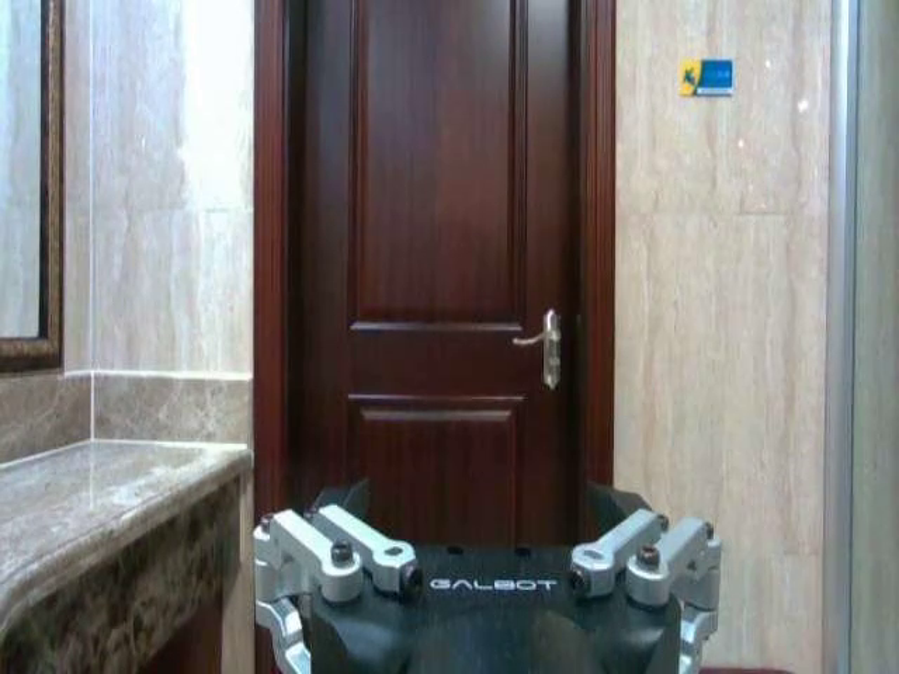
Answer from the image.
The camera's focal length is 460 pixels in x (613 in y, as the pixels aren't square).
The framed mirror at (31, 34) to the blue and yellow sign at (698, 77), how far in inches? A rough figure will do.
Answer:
58
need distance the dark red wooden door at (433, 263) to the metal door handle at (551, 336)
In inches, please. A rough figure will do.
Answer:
13
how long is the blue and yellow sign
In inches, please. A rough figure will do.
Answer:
5
